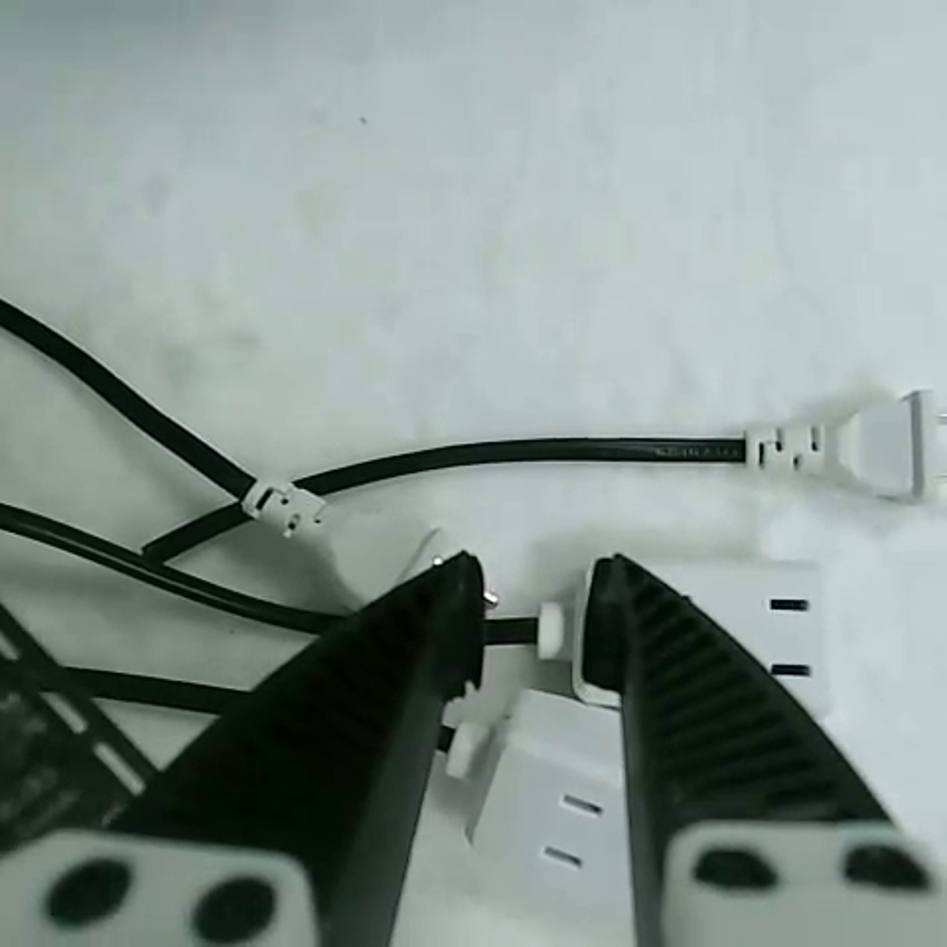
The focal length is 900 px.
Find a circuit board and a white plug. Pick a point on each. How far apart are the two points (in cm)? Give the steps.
Circuit board: pixel (8, 758), depth ≈ 17.7 cm
White plug: pixel (876, 448), depth ≈ 19.0 cm
Difference in the image plane ≈ 18.6 cm
Depth difference = 19.0 - 17.7 = 1.3 cm
Distance = √(difference in the image plane² + depth difference²) = √(18.6² + 1.3²) = 18.6 cm
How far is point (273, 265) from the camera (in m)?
0.206
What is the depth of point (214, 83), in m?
0.215
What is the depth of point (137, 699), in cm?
18.4
